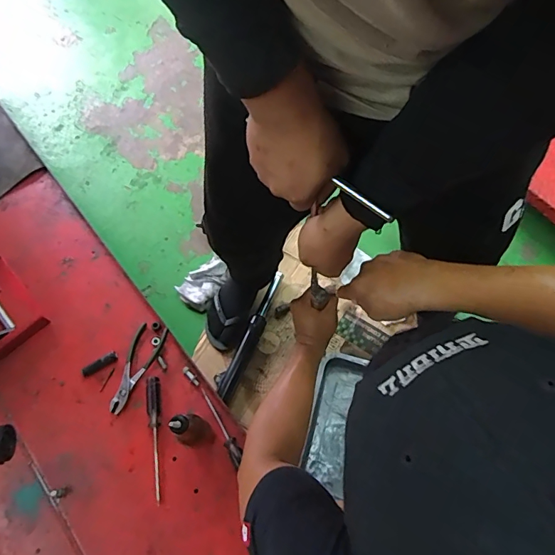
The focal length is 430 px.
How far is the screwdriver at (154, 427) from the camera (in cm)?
87.2
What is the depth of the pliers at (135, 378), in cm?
93.4
